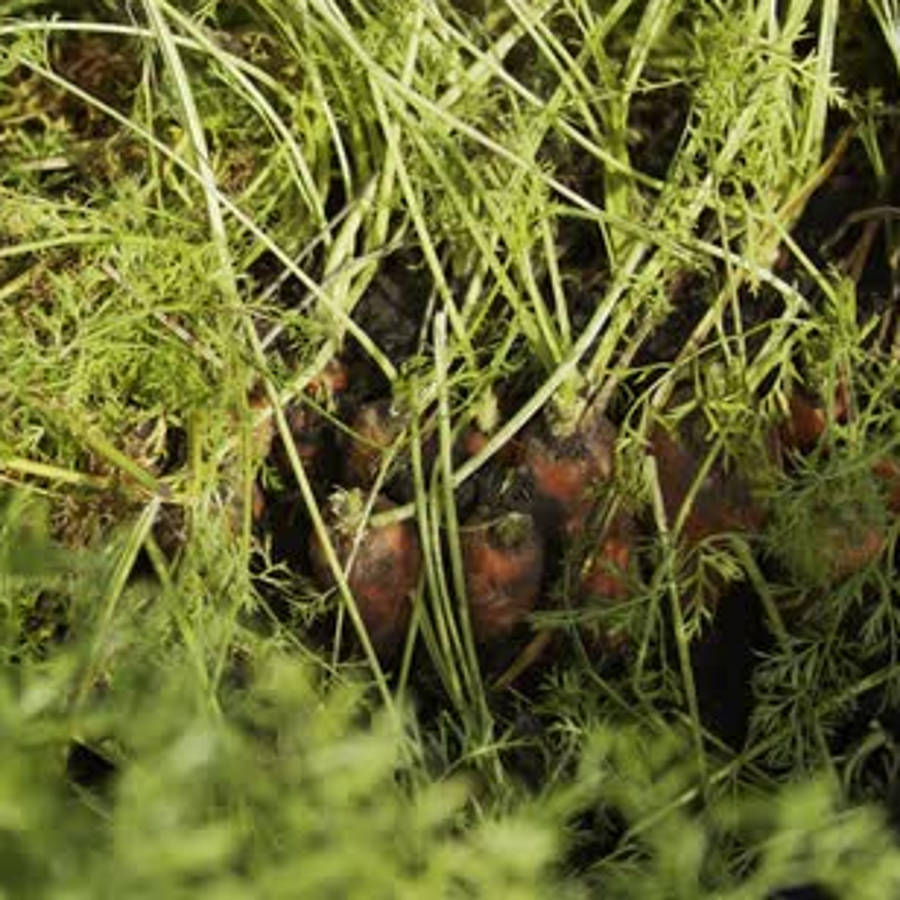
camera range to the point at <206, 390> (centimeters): 108
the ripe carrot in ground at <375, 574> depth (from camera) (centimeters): 108
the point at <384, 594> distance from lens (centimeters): 108
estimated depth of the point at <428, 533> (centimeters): 107
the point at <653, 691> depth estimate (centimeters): 108
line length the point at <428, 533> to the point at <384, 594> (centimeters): 3
